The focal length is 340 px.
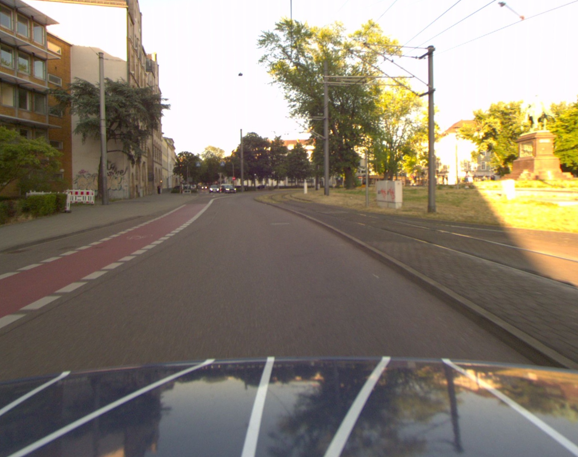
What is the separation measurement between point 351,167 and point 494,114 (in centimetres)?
5162

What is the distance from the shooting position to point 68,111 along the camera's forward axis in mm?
31782

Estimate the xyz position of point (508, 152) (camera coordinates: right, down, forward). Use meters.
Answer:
(43.12, -15.26, 68.59)

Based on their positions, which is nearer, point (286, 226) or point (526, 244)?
point (526, 244)

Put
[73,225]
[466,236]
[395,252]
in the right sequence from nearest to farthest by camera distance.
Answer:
[395,252]
[466,236]
[73,225]

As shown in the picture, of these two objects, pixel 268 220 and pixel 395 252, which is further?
pixel 268 220

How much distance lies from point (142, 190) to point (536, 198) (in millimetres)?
38269

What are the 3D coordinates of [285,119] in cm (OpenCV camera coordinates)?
(-36, -903, 2741)

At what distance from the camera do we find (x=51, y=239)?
10.7m

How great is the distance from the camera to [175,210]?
22.2 meters

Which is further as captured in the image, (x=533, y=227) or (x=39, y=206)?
(x=39, y=206)

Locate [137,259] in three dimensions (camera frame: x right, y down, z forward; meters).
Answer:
(-3.57, 0.70, 7.90)

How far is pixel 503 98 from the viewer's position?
249 feet

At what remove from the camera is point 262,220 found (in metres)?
15.5

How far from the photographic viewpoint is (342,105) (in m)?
39.2

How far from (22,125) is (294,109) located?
33585 millimetres

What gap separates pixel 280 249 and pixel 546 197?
19.8m

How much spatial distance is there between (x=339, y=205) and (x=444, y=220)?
31.3 feet

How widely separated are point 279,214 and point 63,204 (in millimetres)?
11464

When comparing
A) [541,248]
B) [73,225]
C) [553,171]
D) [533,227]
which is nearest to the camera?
[541,248]

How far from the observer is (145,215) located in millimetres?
18543

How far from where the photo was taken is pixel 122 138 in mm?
29616

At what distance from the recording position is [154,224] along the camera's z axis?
48.2ft
